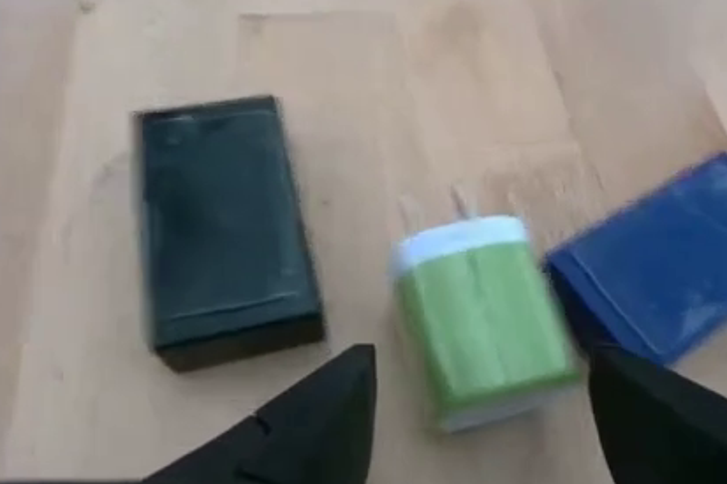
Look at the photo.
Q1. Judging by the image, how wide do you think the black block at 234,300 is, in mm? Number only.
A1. 33

